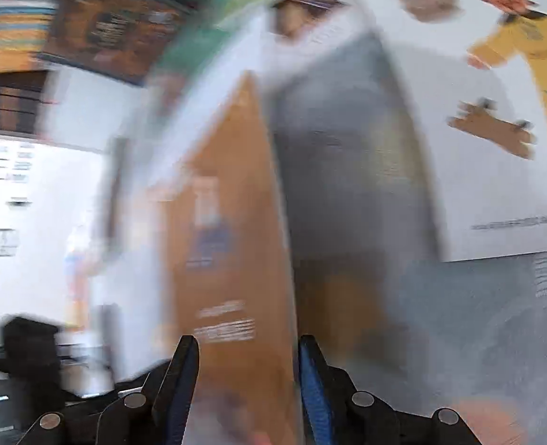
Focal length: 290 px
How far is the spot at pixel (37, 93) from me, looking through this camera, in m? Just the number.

0.456

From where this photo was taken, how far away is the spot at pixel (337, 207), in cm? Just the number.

16.4

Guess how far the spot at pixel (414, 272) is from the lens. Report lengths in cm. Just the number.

12.7

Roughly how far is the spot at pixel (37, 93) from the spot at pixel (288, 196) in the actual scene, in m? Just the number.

0.663

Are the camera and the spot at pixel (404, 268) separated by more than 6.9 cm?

yes

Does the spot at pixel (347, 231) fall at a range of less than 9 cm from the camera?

no

